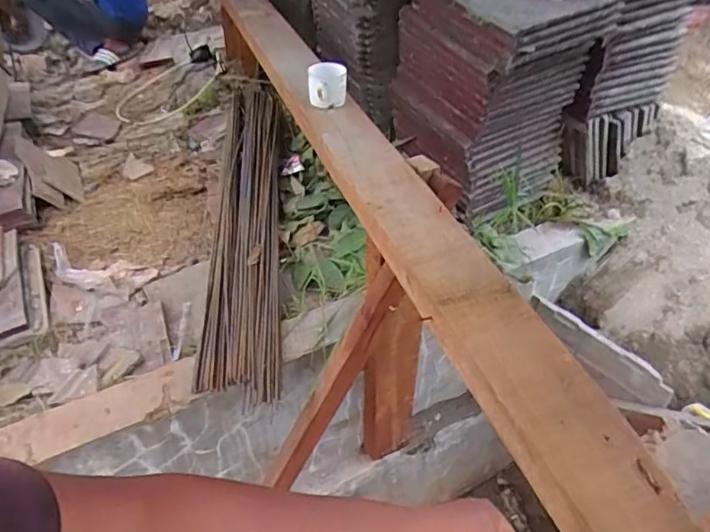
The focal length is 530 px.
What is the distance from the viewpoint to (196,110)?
210.7cm

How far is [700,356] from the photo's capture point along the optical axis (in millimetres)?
1289

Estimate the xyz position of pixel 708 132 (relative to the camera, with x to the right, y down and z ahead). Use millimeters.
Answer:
(1058, -399, 1594)

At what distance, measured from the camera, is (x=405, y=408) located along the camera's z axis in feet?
4.583

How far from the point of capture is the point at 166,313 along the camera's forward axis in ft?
4.320

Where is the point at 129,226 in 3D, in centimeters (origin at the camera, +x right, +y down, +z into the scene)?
(-67.2, -11.8, 158.2)

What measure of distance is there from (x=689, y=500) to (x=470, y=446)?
665mm

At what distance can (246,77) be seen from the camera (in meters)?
2.130

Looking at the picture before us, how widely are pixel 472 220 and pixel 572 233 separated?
28.7cm

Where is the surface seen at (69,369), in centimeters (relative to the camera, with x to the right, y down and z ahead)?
(-62.1, 22.6, 115.7)

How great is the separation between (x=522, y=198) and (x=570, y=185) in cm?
22.6

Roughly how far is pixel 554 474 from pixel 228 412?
80.9cm

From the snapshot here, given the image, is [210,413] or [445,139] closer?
[210,413]

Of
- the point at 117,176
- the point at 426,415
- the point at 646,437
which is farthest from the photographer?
the point at 117,176

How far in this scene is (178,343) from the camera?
1.264 metres

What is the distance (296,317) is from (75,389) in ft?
1.609

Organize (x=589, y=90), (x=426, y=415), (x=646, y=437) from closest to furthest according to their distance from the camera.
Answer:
(x=646, y=437) < (x=589, y=90) < (x=426, y=415)

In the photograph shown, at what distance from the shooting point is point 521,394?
604 millimetres

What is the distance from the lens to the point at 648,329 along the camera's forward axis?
1385 millimetres

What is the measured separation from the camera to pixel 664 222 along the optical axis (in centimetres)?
149.5

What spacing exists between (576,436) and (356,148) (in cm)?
64.4

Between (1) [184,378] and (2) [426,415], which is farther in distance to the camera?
(2) [426,415]
